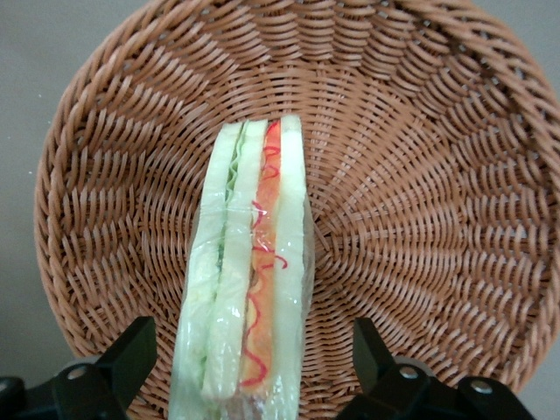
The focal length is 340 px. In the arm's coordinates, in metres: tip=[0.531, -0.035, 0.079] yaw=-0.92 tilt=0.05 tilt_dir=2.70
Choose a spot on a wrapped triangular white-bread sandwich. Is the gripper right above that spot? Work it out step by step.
Wrapped triangular white-bread sandwich: pixel (249, 297)
Spot straight below the gripper: (257, 323)
Error right in the image ≈ 0.000 m
Error up in the image ≈ 0.024 m
Image right, in the arm's axes = (cos(yaw), sin(yaw)) = (cos(-0.92), sin(-0.92)) = (0.606, -0.796)
Image up, in the arm's axes = (-sin(yaw), cos(yaw)) = (0.796, 0.606)
Move = error right * image right + error up * image up = 0.000 * (0.606, -0.796) + 0.024 * (0.796, 0.606) = (0.019, 0.015) m
Goal = tip + move = (0.531, -0.035) + (0.019, 0.015) = (0.550, -0.020) m
Length of the move = sqrt(0.019^2 + 0.015^2) = 0.024 m
Lined up (within 0.02 m)? 0.024 >= 0.02, so no
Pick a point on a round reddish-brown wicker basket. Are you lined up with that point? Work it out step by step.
Round reddish-brown wicker basket: pixel (419, 200)
Spot straight below the gripper: (257, 323)
Error right in the image ≈ 0.095 m
Error up in the image ≈ 0.050 m
Image right, in the arm's axes = (cos(yaw), sin(yaw)) = (cos(-0.92), sin(-0.92)) = (0.606, -0.796)
Image up, in the arm's axes = (-sin(yaw), cos(yaw)) = (0.796, 0.606)
Move = error right * image right + error up * image up = 0.095 * (0.606, -0.796) + 0.050 * (0.796, 0.606) = (0.097, -0.045) m
Goal = tip + move = (0.531, -0.035) + (0.097, -0.045) = (0.628, -0.080) m
Length of the move = sqrt(0.097^2 + (-0.045)^2) = 0.107 m
Lined up (within 0.02 m)? 0.107 >= 0.02, so no
